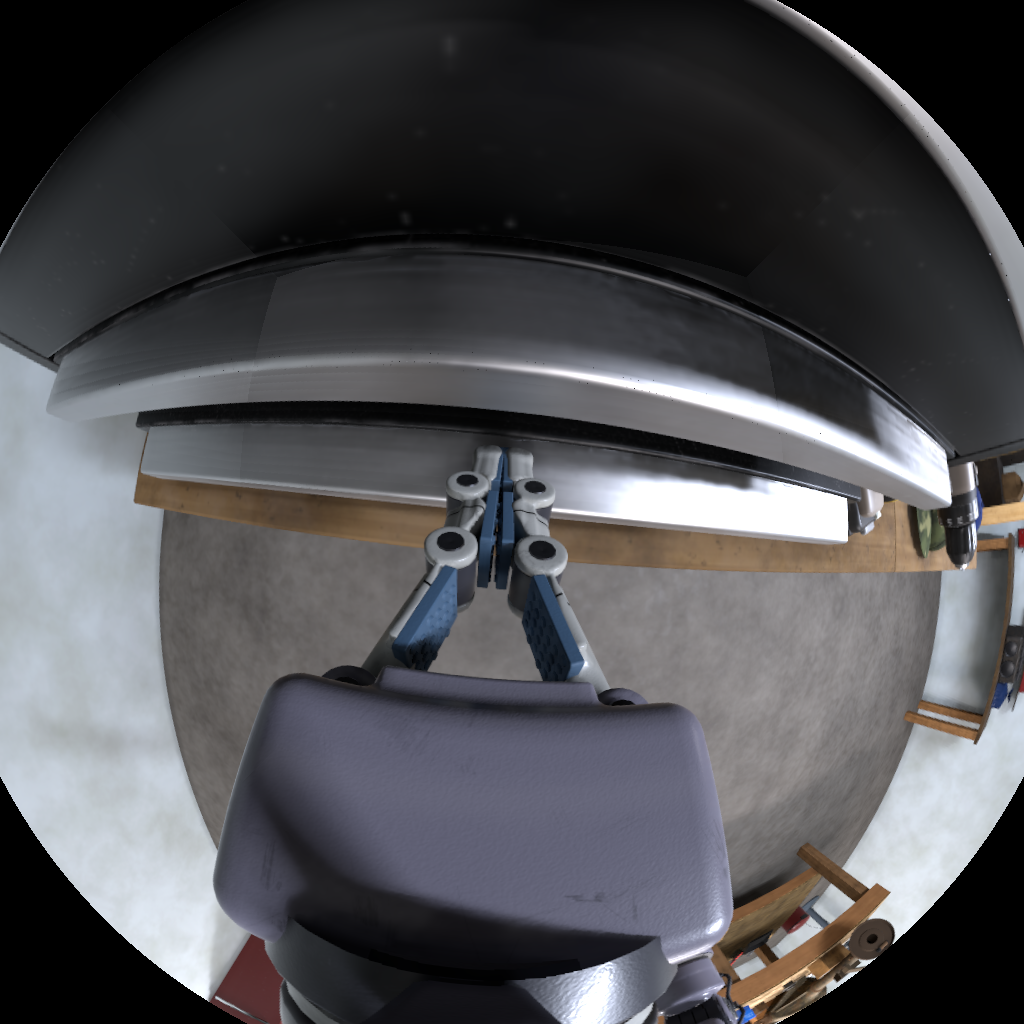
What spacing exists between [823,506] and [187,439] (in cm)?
42.8

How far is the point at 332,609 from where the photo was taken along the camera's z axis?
103.0cm

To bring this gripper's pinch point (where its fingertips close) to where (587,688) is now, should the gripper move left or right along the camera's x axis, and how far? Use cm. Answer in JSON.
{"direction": "right", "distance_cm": 1.8}

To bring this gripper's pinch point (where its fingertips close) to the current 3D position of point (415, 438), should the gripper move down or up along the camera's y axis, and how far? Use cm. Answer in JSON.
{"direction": "up", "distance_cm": 2.6}

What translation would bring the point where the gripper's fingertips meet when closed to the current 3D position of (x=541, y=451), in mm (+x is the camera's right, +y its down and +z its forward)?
(19, -20, 23)

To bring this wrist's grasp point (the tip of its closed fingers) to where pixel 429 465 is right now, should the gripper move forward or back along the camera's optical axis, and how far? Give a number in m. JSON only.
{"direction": "forward", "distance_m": 0.019}

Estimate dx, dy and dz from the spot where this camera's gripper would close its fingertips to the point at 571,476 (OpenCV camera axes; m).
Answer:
(0.033, -0.008, 0.023)

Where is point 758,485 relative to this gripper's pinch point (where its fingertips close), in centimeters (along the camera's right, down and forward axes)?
(15.1, -0.7, 3.1)

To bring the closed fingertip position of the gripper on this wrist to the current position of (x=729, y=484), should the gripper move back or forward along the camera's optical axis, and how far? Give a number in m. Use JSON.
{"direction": "forward", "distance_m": 0.029}

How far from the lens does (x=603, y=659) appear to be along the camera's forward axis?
107.3cm

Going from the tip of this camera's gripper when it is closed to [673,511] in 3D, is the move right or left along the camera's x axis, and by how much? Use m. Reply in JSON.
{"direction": "right", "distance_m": 0.087}

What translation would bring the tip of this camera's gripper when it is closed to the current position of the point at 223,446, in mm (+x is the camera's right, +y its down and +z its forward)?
(-164, -29, 12)

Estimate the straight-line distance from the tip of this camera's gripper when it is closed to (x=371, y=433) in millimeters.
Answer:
73

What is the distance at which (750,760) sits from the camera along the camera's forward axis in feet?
3.459

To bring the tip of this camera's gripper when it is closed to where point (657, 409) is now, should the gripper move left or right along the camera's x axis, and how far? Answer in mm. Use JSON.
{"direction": "right", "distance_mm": 40}

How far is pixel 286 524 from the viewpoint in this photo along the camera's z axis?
28.4 centimetres

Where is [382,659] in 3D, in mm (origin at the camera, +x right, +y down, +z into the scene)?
(-29, 33, 70)

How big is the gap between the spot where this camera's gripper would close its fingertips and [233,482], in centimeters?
15.6
